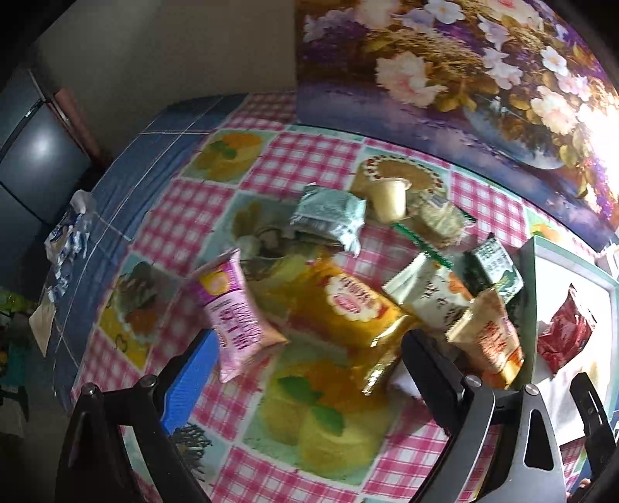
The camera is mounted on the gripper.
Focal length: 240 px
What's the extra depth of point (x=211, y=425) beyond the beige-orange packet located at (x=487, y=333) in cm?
~3.9 cm
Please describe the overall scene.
Several colourful snack packets and a small cup lie on a table covered with a pink and white checkered cloth bearing fruit designs. An open box on the right holds a red packet, and a large floral picture stands behind the table. Black gripper parts, one with a blue pad, reach in from the bottom of the view.
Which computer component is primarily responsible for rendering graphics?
The graphics processing unit (GPU).
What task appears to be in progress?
The task appears to be picking up snack packets and placing them in the open box.
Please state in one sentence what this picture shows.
The picture shows an assortment of packaged snacks on a table with a pink checkered, fruit-patterned covering, with black gripper parts in the foreground.
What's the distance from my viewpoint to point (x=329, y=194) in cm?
~21.8 cm
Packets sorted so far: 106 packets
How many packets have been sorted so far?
A total of 106 packets have been sorted so far.
